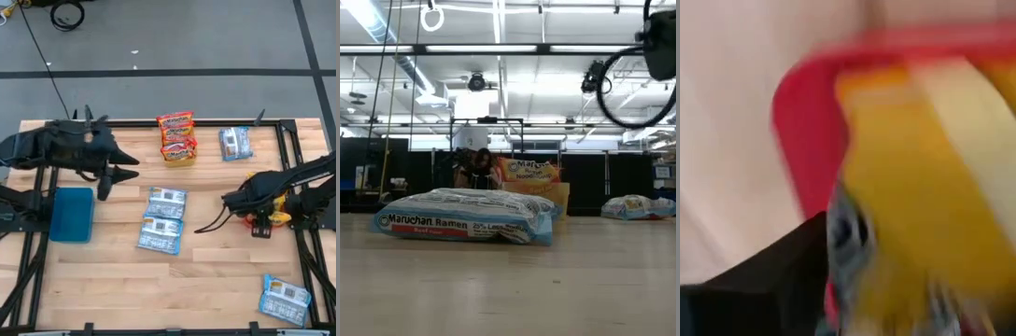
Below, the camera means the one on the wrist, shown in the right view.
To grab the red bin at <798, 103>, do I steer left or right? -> From what I can see, left.
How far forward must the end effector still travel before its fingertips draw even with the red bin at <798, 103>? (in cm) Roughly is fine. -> It's 4 centimetres.
